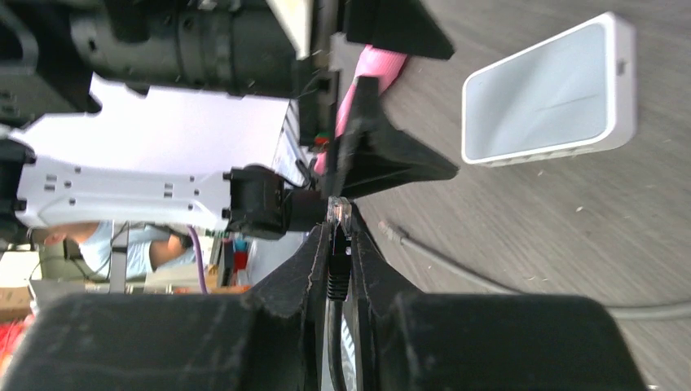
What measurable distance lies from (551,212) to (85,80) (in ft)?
0.916

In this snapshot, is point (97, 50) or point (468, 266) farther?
point (468, 266)

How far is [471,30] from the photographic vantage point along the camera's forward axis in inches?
11.68

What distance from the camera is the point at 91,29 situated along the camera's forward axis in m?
0.159

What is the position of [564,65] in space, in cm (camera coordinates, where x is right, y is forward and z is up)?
(12.5, 20.1, 7.6)

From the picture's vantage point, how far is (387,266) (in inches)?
3.96

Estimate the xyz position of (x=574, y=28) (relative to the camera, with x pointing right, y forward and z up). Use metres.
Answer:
(0.129, 0.198, 0.096)

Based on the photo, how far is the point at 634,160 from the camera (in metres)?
0.186

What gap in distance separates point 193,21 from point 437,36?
0.506ft

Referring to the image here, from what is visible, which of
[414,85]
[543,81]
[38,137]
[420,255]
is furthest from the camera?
[38,137]

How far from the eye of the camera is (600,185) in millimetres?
200

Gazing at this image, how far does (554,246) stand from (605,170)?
0.054 meters

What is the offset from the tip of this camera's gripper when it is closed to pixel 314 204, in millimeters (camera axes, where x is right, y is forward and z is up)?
(-41, 331, 7)

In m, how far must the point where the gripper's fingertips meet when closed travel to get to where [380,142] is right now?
0.049

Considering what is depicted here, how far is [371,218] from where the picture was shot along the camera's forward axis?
41.6 centimetres

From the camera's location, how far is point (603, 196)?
198 mm

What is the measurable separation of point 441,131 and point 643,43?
0.510 feet

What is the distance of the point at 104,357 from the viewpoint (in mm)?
31

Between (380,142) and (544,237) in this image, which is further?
(544,237)

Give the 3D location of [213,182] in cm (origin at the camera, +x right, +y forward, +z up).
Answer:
(-15.8, 41.4, 1.7)

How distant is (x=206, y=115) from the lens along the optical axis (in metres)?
0.682

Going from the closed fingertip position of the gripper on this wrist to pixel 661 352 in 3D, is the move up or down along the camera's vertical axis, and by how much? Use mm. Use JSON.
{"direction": "down", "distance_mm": 59}

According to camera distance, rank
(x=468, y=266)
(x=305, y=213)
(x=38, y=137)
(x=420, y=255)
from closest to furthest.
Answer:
(x=468, y=266) → (x=420, y=255) → (x=305, y=213) → (x=38, y=137)

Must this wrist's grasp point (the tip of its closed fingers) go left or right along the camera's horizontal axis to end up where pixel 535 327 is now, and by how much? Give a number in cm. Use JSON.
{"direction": "right", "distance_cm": 2.0}

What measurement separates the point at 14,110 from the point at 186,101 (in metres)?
0.516
